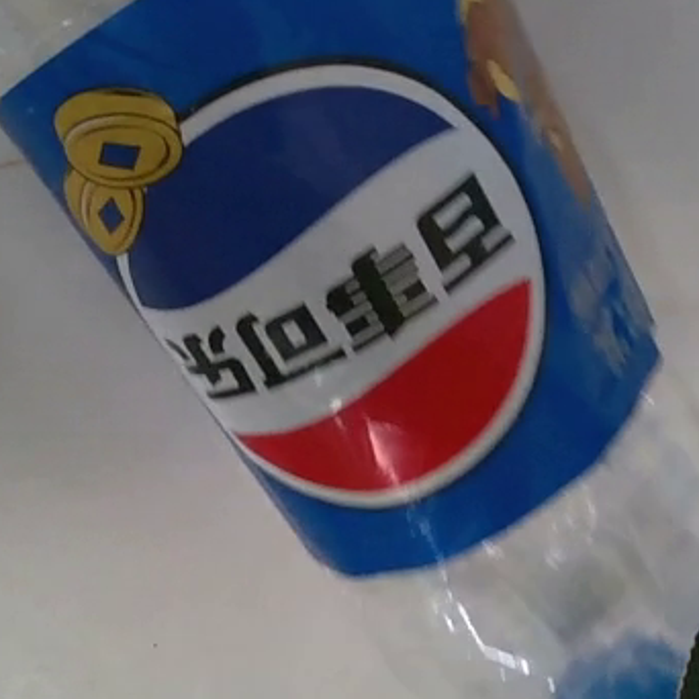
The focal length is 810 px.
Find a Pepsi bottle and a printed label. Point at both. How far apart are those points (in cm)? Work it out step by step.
Pepsi bottle: pixel (270, 80), depth ≈ 8.0 cm
Printed label: pixel (311, 152), depth ≈ 8.2 cm
Difference in the image plane ≈ 0.8 cm
Depth difference = 8.2 - 8.0 = 0.2 cm
Straight-line distance = sqrt(difference in the image plane^2 + depth difference^2) = sqrt(0.8^2 + 0.2^2) = 0.8 cm
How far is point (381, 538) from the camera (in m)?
0.10
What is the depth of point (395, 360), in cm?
9.2
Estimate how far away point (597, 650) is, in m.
0.12
